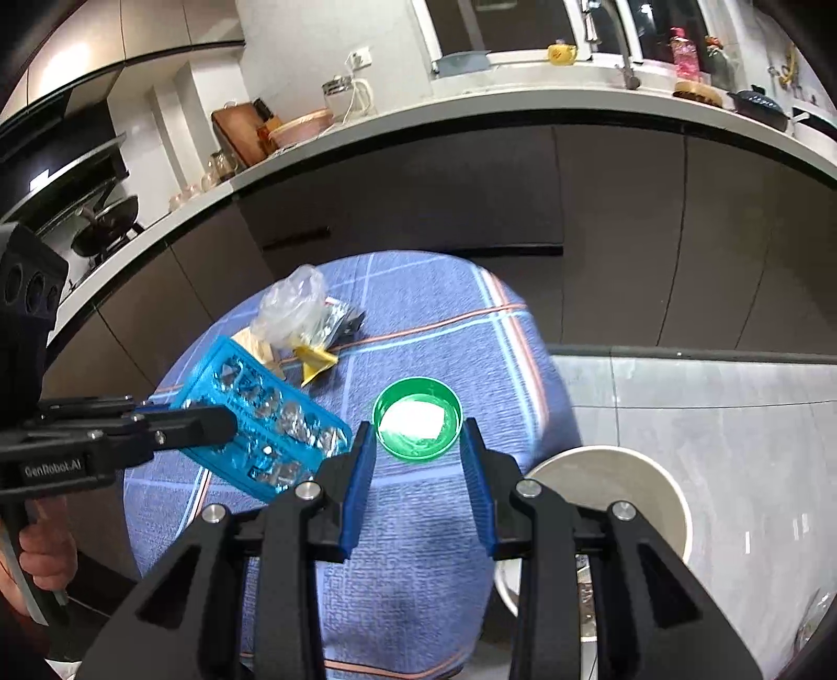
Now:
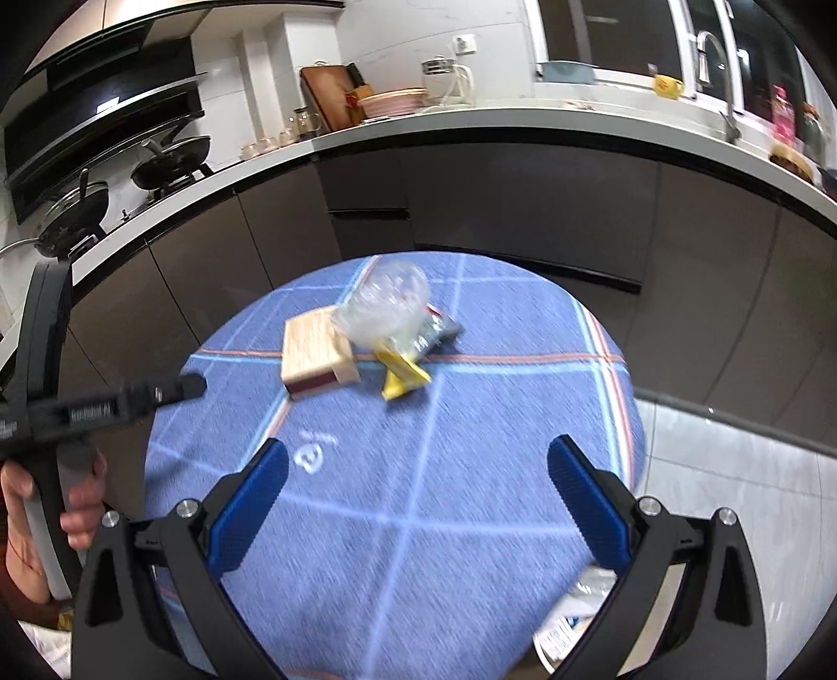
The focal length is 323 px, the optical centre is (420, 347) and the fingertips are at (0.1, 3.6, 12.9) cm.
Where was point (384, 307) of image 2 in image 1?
[285, 307]
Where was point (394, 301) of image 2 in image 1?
[292, 299]
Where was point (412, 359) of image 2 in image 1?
[321, 348]
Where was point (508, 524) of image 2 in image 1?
[421, 470]
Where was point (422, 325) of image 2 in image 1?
[325, 317]
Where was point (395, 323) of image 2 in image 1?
[297, 318]
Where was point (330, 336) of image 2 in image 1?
[255, 346]
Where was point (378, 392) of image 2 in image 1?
[299, 385]
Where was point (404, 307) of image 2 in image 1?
[301, 303]
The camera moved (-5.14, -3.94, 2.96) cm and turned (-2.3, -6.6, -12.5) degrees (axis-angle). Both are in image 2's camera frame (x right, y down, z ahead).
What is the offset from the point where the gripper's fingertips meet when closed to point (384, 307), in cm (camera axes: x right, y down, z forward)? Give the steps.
Same point in image 1: (285, 307)
Lens distortion: too large to triangulate
Depth by eye: about 26.6 cm
Right of the camera = (x - centre x) * depth / focal length = (384 - 420) * 26.6 / 323 = -3.0 cm
Down from the camera = (y - centre y) * depth / focal length = (307 - 347) * 26.6 / 323 = -3.3 cm
Offset = (right, down, depth) - fingertips = (-3.0, -3.3, 26.6) - (0.1, 3.6, 12.9) = (-3.1, -6.9, 13.7) cm
Between the fingers? no
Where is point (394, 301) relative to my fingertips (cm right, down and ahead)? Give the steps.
Same point in image 1: (292, 299)
Lens distortion: too large to triangulate
Depth by eye: about 26.7 cm
Right of the camera = (x - centre x) * depth / focal length = (394 - 420) * 26.7 / 323 = -2.1 cm
Down from the camera = (y - centre y) * depth / focal length = (301 - 347) * 26.7 / 323 = -3.8 cm
Offset = (right, down, depth) - fingertips = (-2.1, -3.8, 26.7) - (0.1, 3.6, 12.9) = (-2.2, -7.4, 13.8) cm
Between the fingers? no
